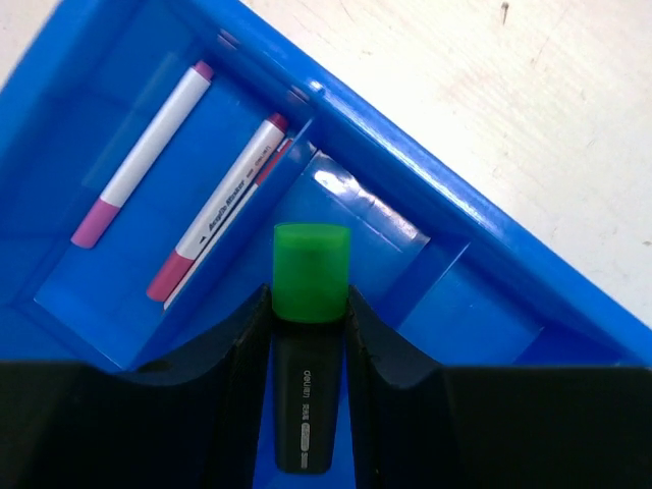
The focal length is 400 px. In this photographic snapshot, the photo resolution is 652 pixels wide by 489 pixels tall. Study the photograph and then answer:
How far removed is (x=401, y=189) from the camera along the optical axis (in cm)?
17.2

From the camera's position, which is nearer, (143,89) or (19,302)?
(143,89)

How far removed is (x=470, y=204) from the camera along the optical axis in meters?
0.135

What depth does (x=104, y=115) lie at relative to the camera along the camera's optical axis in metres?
0.177

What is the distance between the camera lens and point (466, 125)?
0.704 ft

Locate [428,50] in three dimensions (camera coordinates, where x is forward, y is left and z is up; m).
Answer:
(0.212, -0.055, 0.107)

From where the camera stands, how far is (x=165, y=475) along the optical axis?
2.08 inches

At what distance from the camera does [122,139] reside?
201 millimetres

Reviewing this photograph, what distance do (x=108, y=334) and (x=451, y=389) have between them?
9.65 inches

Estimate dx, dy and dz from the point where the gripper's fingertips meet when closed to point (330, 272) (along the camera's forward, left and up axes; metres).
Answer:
(-0.015, -0.008, 0.009)

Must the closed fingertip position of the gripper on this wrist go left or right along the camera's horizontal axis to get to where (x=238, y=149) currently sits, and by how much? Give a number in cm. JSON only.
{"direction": "left", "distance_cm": 4.2}

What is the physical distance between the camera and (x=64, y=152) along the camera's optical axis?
0.173 m

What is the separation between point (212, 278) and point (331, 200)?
0.076 meters

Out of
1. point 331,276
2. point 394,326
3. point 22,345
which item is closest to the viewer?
point 331,276

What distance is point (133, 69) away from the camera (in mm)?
172

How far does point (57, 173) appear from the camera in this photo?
17.8 centimetres

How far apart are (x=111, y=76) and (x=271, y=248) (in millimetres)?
109

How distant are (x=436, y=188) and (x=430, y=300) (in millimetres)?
100

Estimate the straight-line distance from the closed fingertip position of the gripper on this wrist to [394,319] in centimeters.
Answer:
5.3

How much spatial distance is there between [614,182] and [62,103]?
0.875ft

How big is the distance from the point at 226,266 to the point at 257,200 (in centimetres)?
5.4

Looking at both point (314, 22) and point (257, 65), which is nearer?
point (257, 65)

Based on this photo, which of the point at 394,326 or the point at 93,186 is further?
the point at 93,186

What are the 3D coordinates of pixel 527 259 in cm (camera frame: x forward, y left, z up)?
(13.8, -7.0, -0.3)

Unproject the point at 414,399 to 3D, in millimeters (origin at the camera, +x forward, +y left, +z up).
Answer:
(41, -9, -15)

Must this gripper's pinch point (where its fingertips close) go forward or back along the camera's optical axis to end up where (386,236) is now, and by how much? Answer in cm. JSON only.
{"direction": "forward", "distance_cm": 7.0}

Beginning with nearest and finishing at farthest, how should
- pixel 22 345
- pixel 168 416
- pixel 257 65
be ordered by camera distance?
pixel 168 416 < pixel 257 65 < pixel 22 345
